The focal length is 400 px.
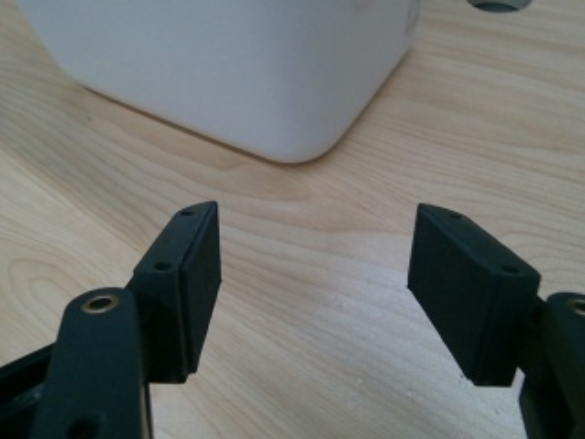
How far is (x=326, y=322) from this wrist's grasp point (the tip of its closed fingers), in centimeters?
8.4

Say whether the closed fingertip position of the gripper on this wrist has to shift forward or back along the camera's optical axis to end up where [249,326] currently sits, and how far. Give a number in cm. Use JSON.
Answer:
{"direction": "forward", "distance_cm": 7.5}

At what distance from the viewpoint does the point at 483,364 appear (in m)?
0.077

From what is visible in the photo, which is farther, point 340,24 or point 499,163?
point 499,163

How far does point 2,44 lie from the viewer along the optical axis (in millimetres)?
376

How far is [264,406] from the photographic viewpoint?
0.166 m

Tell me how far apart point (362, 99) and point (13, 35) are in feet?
1.208

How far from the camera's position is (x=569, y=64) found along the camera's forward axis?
0.883 feet

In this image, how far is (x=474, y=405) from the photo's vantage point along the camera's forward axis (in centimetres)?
15.9

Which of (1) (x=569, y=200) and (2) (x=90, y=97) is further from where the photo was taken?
(2) (x=90, y=97)

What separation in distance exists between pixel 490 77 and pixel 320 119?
0.463 ft

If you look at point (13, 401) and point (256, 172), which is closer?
point (13, 401)

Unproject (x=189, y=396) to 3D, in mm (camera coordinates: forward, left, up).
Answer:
(172, 45, -77)

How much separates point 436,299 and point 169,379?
0.196 feet

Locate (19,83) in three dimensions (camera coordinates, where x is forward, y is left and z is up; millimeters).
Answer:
(333, 235, 117)

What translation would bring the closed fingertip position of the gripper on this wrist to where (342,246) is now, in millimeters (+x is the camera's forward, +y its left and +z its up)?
(95, -20, -7)

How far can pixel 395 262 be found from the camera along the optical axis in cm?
19.9

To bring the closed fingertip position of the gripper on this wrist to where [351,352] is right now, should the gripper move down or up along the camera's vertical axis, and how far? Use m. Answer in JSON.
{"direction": "down", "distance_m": 0.052}

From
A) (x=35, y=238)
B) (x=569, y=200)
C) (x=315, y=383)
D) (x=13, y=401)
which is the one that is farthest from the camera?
(x=35, y=238)

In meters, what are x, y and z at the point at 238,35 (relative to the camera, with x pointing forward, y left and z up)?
(0.167, 0.023, 0.078)

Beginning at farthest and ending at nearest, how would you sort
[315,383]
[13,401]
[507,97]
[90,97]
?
[90,97]
[507,97]
[315,383]
[13,401]

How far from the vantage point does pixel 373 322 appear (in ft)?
0.599

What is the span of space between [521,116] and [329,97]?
131mm

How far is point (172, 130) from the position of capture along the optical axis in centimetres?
27.4

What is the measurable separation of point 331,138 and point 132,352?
0.617ft

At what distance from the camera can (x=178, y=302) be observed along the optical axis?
7.1 cm
